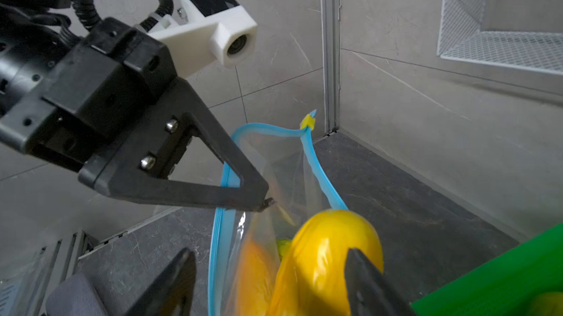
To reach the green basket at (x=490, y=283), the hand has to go right.
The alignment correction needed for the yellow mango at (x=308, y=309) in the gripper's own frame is 1.2 cm to the right and 0.9 cm down.
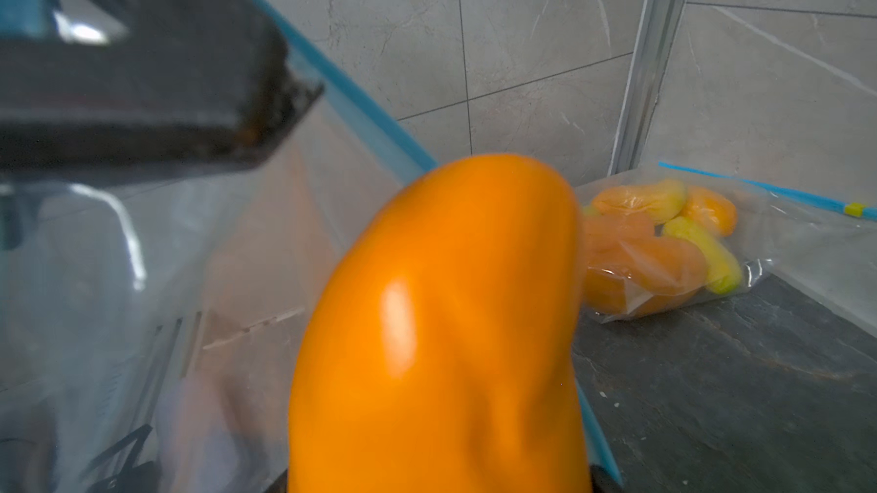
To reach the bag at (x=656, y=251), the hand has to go right.
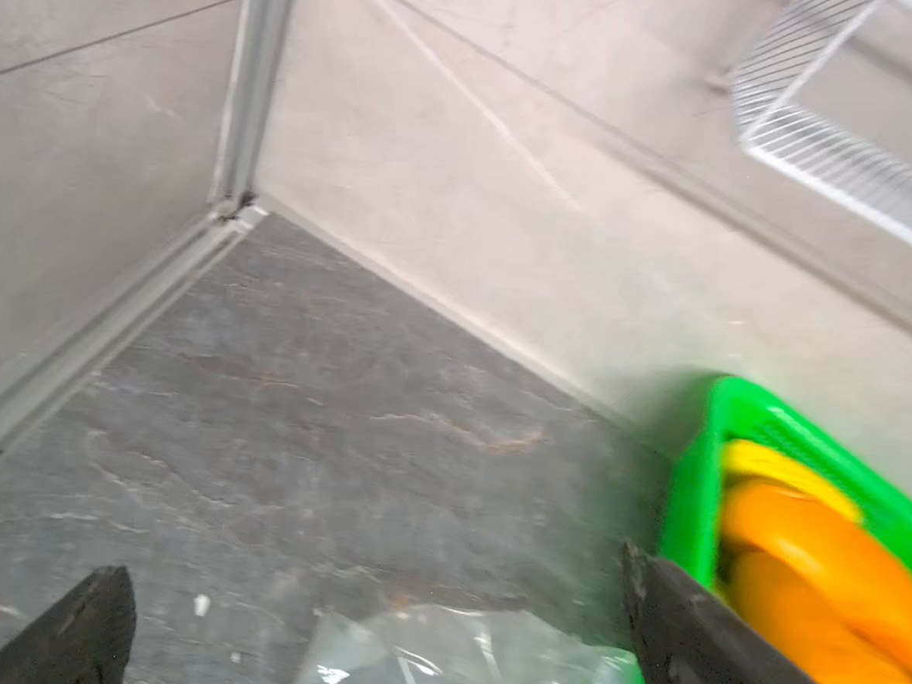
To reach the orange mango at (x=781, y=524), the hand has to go right.
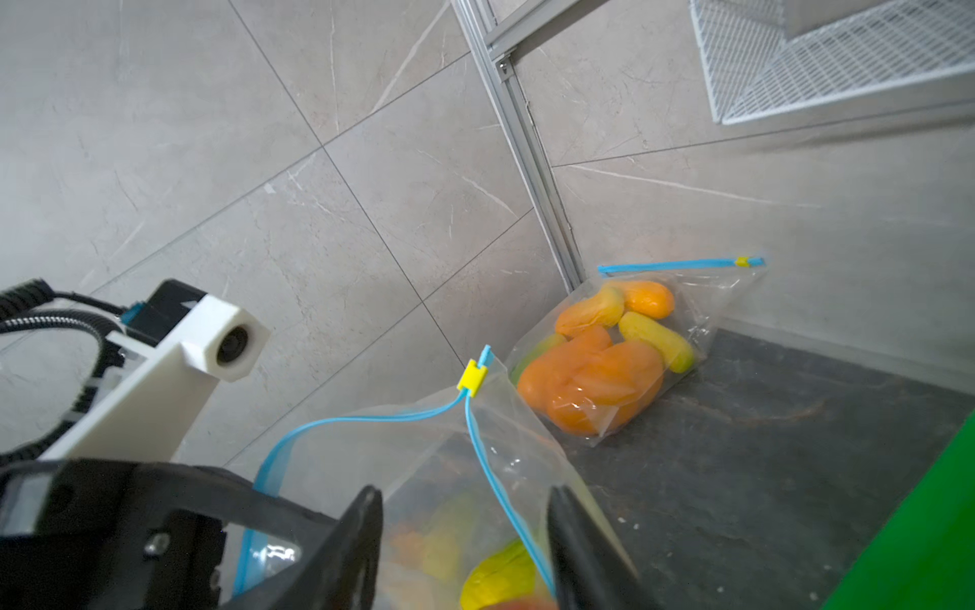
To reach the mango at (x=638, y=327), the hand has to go right.
